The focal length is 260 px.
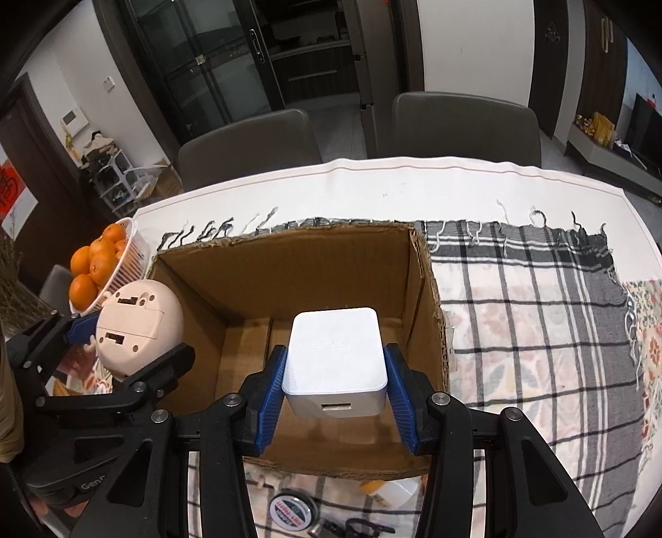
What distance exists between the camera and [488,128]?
0.401 metres

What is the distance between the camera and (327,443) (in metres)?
0.220

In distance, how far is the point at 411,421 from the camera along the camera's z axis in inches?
2.74

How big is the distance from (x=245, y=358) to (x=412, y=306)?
0.200m

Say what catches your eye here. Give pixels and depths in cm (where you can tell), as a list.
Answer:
- bench (413, 182): 40.2 cm
- small round tin (291, 511)
- big brown cardboard box (314, 265): 19.5 cm

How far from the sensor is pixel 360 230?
162 mm

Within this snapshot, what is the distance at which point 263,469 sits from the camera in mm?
201

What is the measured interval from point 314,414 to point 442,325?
0.075 m

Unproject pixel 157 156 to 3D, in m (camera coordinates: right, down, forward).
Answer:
(-1.175, -0.855, 1.228)

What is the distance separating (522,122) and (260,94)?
50.29 inches

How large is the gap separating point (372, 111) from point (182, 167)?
3.944 feet

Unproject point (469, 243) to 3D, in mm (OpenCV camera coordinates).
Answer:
(186, -57, 314)

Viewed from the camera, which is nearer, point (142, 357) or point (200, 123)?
point (142, 357)

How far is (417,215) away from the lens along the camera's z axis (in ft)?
1.179

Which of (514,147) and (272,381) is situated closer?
(272,381)

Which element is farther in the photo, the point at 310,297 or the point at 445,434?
the point at 310,297

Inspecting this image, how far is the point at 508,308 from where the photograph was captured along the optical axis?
0.260 m

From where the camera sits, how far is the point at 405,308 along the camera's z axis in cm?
23.5
